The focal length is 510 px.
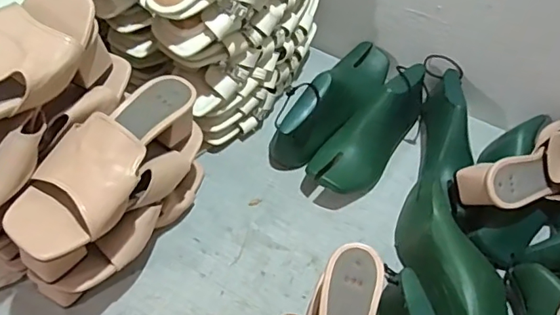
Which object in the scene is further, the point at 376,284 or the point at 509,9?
the point at 509,9

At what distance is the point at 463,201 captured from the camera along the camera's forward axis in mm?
621

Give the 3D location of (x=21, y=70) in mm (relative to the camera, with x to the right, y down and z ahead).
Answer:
(-213, -72, 421)

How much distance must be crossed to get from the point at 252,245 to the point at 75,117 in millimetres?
262

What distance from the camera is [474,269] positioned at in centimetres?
56.5

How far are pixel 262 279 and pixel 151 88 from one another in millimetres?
257

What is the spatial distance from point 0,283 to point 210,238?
9.39 inches

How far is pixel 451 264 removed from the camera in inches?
22.39

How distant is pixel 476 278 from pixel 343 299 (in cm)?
16.7

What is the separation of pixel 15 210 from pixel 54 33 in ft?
0.536

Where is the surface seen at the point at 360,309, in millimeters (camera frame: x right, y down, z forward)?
(78, 147, 493)

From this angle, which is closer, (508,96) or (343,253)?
(343,253)

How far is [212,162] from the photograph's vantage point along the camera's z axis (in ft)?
2.277

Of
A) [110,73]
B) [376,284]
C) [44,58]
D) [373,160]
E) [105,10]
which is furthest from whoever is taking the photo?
[373,160]

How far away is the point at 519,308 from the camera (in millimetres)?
583

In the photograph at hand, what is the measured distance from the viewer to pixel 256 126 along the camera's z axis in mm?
727

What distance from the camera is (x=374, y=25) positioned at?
0.754 m

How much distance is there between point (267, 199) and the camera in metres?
0.672

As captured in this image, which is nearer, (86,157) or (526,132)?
(86,157)

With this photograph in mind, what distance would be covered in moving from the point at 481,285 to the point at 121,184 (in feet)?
1.296

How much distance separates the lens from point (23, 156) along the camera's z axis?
17.84 inches

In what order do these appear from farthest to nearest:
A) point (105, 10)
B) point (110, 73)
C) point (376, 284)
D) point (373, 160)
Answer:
point (373, 160), point (105, 10), point (110, 73), point (376, 284)

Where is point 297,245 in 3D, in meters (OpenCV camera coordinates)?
(0.022, 0.110, 0.640)
